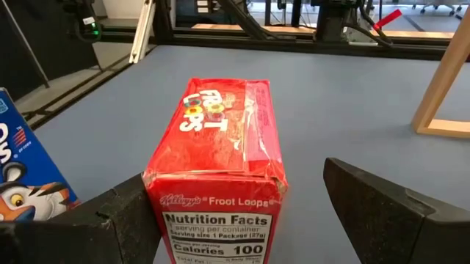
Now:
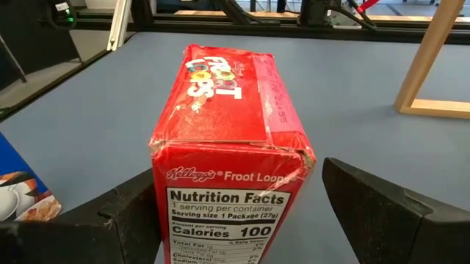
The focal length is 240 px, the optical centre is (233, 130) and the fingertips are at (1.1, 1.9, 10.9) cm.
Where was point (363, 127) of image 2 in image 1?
[378, 147]
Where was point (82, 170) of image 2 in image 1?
[107, 180]
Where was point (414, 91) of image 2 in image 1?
[432, 111]
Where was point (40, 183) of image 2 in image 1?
[71, 193]
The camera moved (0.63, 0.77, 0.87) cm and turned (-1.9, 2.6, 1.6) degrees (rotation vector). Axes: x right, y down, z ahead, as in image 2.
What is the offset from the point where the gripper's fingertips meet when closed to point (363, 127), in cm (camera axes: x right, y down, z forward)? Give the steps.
In image 1: (378, 147)
Lens distortion: small
Without the rotation = (378, 147) rotated by (1.9, -2.6, -1.6) degrees = (364, 135)
Disparity in y = 135 - 127 = 8 px, too small to triangulate
Depth by eye ≈ 25.3 cm
Right of the camera ≈ 13.9 cm
Down from the camera ≈ -0.2 cm
From the fingertips = (right, down, depth) - fingertips = (13.9, -0.2, 25.3) - (1.1, 1.9, 10.9) = (12.8, -2.1, 14.4) cm
Is that point where the fingertips would close? no
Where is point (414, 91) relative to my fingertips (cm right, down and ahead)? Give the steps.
In image 1: (432, 111)
Lens distortion: small
Without the rotation = (432, 111) rotated by (1.9, -2.6, -1.6) degrees = (414, 99)
Disparity in y = 99 - 91 = 8 px, too small to triangulate
Depth by eye ≈ 25.6 cm
Right of the camera ≈ 19.7 cm
Down from the camera ≈ -4.2 cm
From the fingertips = (right, down, depth) - fingertips = (19.7, -4.2, 25.6) - (1.1, 1.9, 10.9) = (18.6, -6.1, 14.7) cm
Is that point where the fingertips would close? no
